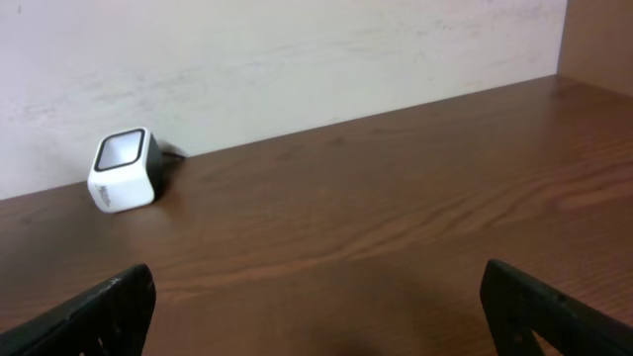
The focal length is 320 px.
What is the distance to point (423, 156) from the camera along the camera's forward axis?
43.4 centimetres

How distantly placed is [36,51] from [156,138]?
0.204 meters

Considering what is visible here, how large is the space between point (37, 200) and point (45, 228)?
0.441 feet

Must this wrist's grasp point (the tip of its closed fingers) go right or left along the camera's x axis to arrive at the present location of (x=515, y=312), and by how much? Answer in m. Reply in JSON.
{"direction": "right", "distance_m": 0.052}

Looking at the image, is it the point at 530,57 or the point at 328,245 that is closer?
the point at 328,245

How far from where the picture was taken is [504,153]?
0.404 metres

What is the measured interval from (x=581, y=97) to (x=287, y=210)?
0.484 metres

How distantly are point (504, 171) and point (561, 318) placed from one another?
353 millimetres

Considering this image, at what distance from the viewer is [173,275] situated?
1.107 feet

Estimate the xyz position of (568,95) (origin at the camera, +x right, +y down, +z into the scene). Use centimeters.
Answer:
(40.4, -12.9, 50.4)

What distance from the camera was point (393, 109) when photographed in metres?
0.578

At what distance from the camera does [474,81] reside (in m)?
0.566

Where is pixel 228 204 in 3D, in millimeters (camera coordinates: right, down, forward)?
(-114, 37, 431)

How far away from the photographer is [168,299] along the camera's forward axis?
1.021ft

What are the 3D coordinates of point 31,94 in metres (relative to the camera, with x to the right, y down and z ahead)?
(-0.450, -0.131, 0.507)

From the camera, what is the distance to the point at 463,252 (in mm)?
287

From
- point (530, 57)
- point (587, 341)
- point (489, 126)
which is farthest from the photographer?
point (530, 57)

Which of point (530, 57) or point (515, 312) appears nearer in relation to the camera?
point (515, 312)

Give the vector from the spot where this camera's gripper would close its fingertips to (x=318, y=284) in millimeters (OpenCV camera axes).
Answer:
(5, 63, 196)

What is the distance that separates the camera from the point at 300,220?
0.373 m

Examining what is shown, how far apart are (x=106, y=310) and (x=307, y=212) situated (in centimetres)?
31.4

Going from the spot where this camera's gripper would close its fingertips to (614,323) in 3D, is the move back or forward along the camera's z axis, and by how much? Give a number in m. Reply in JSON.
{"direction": "back", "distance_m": 0.032}

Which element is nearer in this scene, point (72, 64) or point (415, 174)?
point (415, 174)

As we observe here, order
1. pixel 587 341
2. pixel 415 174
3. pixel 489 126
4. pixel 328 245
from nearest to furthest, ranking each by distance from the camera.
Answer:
pixel 587 341
pixel 328 245
pixel 415 174
pixel 489 126

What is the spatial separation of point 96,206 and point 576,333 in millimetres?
587

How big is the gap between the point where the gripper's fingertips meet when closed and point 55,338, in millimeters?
60

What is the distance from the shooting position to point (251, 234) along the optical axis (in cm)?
36.8
